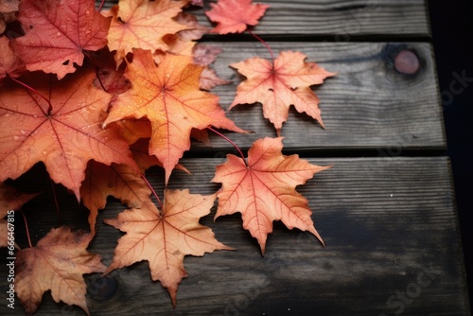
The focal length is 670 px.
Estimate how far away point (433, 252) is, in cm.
58.6
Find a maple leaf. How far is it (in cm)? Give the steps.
Pixel: (168, 104)
Edge pixels: (133, 50), (189, 147)
Size in the image = √((189 - 133)² + (147 - 50)²) = 112 px
True size ≈ 9.1 cm
Distance from the camera = focal length · true size / size in the image = 670 · 9.1 / 112 = 54.4 cm
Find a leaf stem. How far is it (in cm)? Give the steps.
Pixel: (36, 92)
Edge pixels: (9, 77), (52, 108)
Size in the image = √((52 - 9)² + (108 - 77)²) = 53 px
True size ≈ 4.2 cm
Distance from the camera = focal length · true size / size in the image = 670 · 4.2 / 53 = 53.1 cm
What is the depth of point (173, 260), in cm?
55.0
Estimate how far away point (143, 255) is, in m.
0.55
